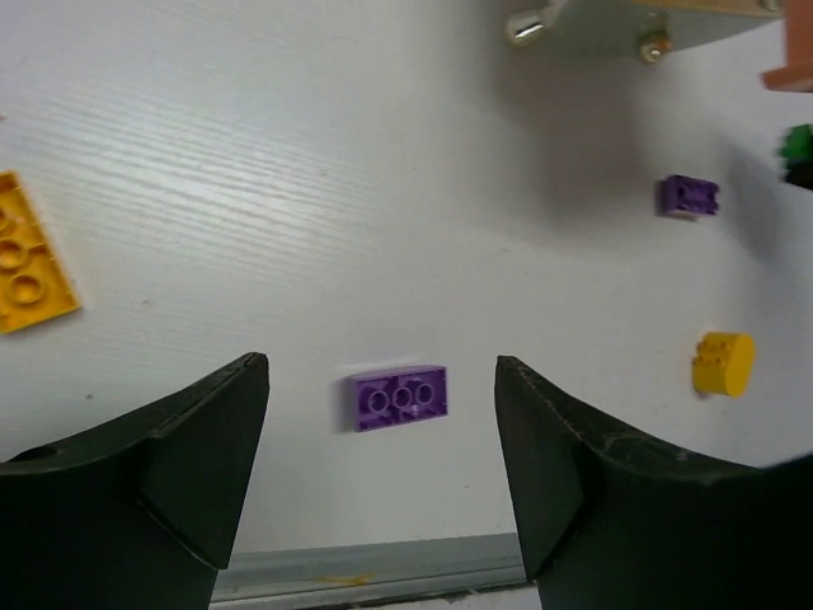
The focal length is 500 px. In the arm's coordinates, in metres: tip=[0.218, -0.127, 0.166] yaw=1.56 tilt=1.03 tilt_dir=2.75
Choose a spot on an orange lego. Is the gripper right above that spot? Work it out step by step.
Orange lego: at (34, 289)
Going straight down, the gripper lands at: (245, 347)
Error right in the image ≈ -0.097 m
Error up in the image ≈ 0.028 m
Image right, in the arm's axes = (cos(yaw), sin(yaw)) = (cos(1.56), sin(1.56)) = (0.011, 1.000)
Image up, in the arm's axes = (-sin(yaw), cos(yaw)) = (-1.000, 0.011)
Move = error right · image right + error up · image up = -0.097 · (0.011, 1.000) + 0.028 · (-1.000, 0.011) = (-0.029, -0.097) m
Goal = tip + move = (0.218, -0.127) + (-0.029, -0.097) = (0.189, -0.224) m
Distance to move = √((-0.029)² + (-0.097)²) = 0.101 m
Lined up (within 0.02 m)? 0.101 ≥ 0.02, so no
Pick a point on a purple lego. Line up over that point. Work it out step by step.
Purple lego: at (396, 397)
Going straight down, the gripper lands at: (245, 347)
Error right in the image ≈ 0.087 m
Error up in the image ≈ -0.031 m
Image right, in the arm's axes = (cos(yaw), sin(yaw)) = (cos(1.56), sin(1.56)) = (0.011, 1.000)
Image up, in the arm's axes = (-sin(yaw), cos(yaw)) = (-1.000, 0.011)
Move = error right · image right + error up · image up = 0.087 · (0.011, 1.000) + (-0.031) · (-1.000, 0.011) = (0.032, 0.087) m
Goal = tip + move = (0.218, -0.127) + (0.032, 0.087) = (0.250, -0.040) m
Distance to move = √(0.032² + 0.087²) = 0.093 m
Lined up to begin with (within 0.02 m)? 0.093 ≥ 0.02, so no
